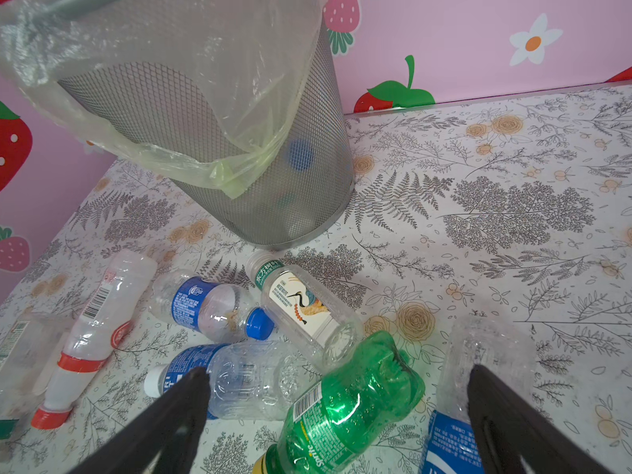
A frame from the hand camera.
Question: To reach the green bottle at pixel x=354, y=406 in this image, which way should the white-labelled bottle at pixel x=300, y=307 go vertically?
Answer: Down.

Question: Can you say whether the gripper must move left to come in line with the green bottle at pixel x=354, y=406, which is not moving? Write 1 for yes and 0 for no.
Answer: 0

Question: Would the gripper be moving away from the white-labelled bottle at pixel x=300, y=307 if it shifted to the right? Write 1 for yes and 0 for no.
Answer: 1

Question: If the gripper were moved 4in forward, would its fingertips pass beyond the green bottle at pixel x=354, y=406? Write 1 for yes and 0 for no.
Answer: 1

